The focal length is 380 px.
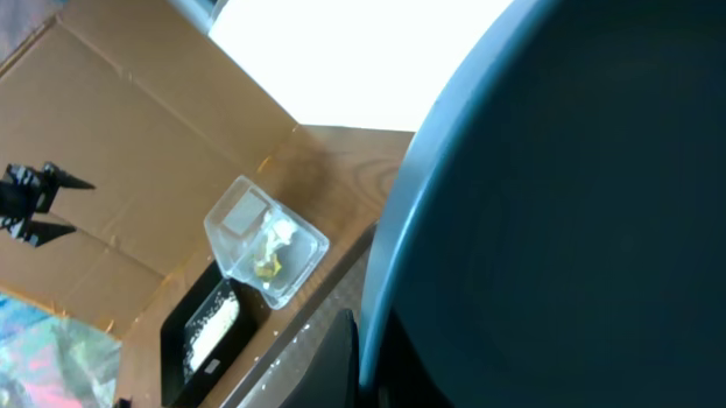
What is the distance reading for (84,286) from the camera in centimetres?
100.8

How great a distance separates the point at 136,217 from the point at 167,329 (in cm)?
40.7

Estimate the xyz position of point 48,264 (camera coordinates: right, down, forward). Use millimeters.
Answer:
(-815, 155, 960)

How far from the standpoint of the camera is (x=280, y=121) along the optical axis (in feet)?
3.76

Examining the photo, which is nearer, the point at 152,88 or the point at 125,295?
the point at 152,88

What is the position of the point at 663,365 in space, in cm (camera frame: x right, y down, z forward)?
(10.7, 5.7, 13.5)

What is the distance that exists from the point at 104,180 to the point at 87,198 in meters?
0.06

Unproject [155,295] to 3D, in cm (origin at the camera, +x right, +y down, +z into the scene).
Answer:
(-60.1, 26.5, 108.3)

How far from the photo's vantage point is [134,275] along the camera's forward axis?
105.6 centimetres

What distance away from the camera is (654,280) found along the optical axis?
0.13m

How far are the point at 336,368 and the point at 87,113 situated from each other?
44.47 inches

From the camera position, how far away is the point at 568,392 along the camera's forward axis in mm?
135

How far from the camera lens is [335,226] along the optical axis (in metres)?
0.64

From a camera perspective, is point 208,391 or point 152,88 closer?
point 208,391

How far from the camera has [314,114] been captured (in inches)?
38.81

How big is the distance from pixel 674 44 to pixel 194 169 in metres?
1.12

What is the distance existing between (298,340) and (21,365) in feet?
3.20

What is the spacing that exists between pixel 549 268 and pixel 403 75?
0.44 m

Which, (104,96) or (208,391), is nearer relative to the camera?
(208,391)

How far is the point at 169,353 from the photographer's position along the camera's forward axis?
71.3 centimetres

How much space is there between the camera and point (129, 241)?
103.6cm

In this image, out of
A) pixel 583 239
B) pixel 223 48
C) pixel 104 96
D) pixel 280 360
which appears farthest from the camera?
pixel 223 48

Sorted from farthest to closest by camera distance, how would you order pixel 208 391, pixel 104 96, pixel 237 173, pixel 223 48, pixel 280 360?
pixel 237 173, pixel 223 48, pixel 104 96, pixel 208 391, pixel 280 360
